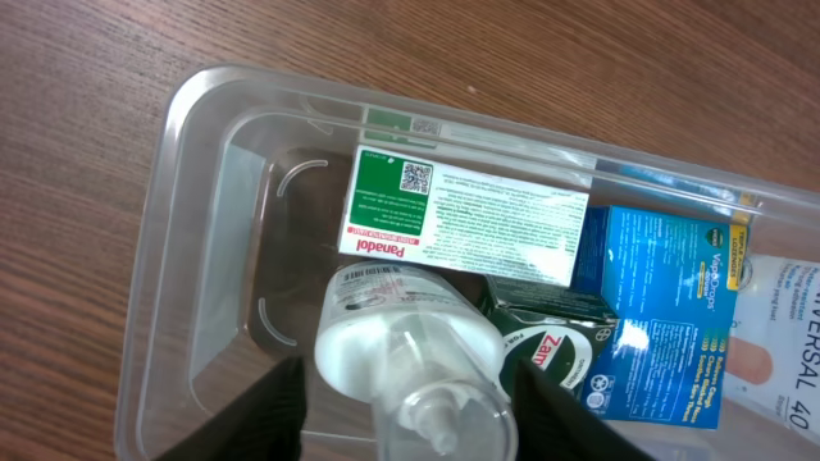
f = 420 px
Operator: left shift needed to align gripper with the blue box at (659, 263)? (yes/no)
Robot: No
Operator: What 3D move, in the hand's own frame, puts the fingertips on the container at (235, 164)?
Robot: In the end effector's own frame, reaching the container at (235, 164) takes a move of 69 mm left, 23 mm up and 89 mm forward.
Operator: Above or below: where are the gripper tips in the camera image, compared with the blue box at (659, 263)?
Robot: The gripper tips appear below the blue box at (659, 263) in the camera image.
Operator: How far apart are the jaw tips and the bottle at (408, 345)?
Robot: The distance from the fingertips to the bottle at (408, 345) is 21 mm.
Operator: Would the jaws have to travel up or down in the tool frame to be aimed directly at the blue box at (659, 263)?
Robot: In gripper coordinates, the vertical direction toward the blue box at (659, 263) is down.
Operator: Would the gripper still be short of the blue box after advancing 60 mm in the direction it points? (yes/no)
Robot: Yes
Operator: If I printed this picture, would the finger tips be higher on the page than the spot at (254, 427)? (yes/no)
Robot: Yes.
